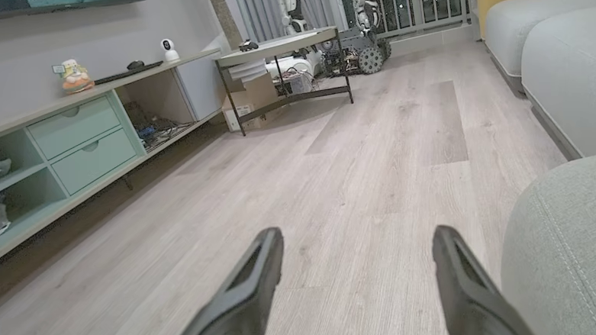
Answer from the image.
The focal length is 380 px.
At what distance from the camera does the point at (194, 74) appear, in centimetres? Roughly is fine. It's about 242 cm away.
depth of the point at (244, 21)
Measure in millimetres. About 3734 mm from the camera.
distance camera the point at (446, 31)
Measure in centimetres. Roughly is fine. The point at (446, 31) sits about 358 cm away.
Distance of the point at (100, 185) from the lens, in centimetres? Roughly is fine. Roughly 174 cm.
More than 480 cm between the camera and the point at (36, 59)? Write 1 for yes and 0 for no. 0
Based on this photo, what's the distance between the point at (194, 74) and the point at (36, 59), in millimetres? Estimated: 750 mm.
